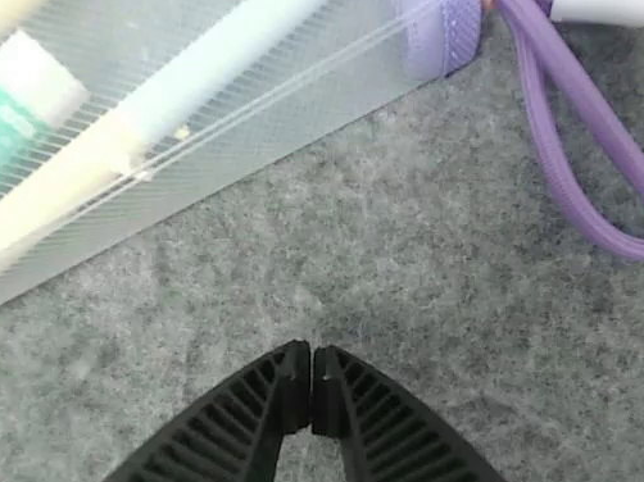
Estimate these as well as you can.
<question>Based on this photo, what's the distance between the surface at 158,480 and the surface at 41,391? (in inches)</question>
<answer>2.7 inches</answer>
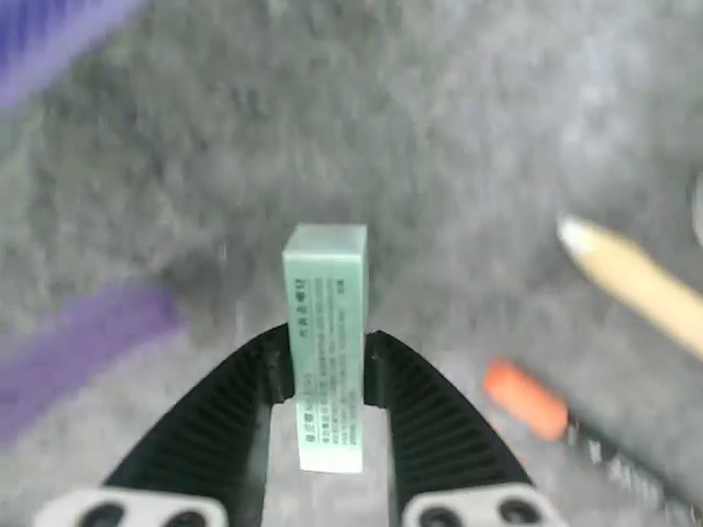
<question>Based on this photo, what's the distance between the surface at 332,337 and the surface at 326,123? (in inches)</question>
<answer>2.0 inches</answer>
